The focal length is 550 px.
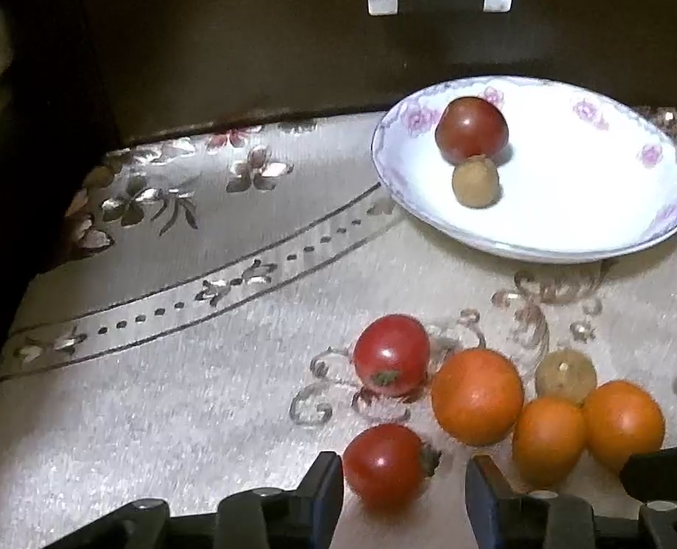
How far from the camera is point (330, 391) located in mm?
220

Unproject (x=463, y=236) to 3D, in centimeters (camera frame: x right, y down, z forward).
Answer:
(5.5, -1.7, 23.6)

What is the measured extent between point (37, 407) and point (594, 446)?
23.9 cm

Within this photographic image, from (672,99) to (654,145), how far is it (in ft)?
0.39

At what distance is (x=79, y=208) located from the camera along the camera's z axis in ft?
1.10

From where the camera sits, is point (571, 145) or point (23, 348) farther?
point (571, 145)

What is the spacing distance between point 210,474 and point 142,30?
0.28 metres

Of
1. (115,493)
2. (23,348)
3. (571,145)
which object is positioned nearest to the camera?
(115,493)

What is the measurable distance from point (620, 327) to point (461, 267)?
0.08m

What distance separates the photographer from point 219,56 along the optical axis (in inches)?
13.20

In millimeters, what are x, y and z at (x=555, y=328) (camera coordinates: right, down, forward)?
(97, 23, 233)

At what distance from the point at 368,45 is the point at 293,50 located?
0.05 metres

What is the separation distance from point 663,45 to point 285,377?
13.96 inches

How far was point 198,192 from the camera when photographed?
0.33 meters

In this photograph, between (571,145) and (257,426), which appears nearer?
(257,426)

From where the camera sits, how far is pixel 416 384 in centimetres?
20.7

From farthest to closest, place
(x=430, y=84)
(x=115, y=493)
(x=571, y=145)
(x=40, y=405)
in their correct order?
(x=430, y=84) > (x=571, y=145) > (x=40, y=405) > (x=115, y=493)

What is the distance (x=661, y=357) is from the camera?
0.698ft

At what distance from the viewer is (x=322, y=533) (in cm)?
10.4

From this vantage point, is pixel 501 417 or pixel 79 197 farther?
pixel 79 197

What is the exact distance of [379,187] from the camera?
1.036 feet

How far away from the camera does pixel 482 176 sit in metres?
0.27

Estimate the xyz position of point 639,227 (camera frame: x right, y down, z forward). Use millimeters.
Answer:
(157, -29, 258)
